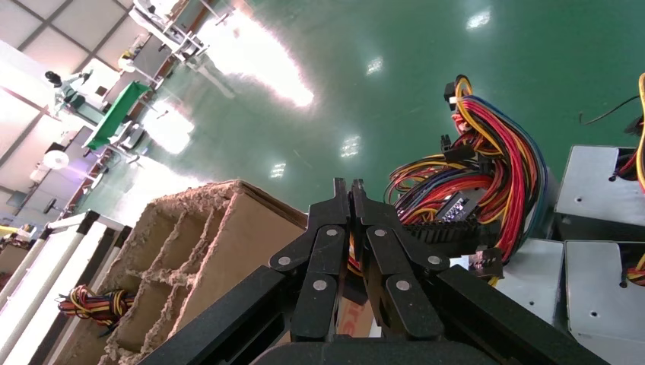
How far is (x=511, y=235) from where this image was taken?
0.894 ft

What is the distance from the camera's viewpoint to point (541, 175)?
26.0 cm

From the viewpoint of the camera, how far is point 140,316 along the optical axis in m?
0.408

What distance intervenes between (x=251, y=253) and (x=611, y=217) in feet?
0.971

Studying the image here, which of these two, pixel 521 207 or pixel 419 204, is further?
pixel 419 204

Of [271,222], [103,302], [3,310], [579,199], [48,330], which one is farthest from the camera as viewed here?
[3,310]

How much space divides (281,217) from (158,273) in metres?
0.183

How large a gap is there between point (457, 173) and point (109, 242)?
1.187 meters

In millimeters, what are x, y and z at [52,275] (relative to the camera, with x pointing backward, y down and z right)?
(-969, 264, -805)

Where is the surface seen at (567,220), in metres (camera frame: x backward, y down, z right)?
(-0.265, 0.027, 0.195)

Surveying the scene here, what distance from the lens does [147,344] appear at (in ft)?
1.102

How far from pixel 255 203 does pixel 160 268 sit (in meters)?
0.184

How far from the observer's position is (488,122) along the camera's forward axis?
0.894 feet

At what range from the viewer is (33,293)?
3.837ft

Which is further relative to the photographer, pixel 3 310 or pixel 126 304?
pixel 3 310

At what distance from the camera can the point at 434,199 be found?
297mm

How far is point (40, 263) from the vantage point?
1.301 metres

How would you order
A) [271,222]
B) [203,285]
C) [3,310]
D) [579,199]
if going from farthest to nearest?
[3,310] > [271,222] > [203,285] > [579,199]

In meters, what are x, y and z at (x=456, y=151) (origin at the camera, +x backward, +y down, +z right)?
(-0.300, -0.031, 0.119)

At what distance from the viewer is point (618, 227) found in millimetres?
232

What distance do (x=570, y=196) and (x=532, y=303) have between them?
90mm

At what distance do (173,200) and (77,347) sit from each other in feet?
0.735

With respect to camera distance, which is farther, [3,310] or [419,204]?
[3,310]
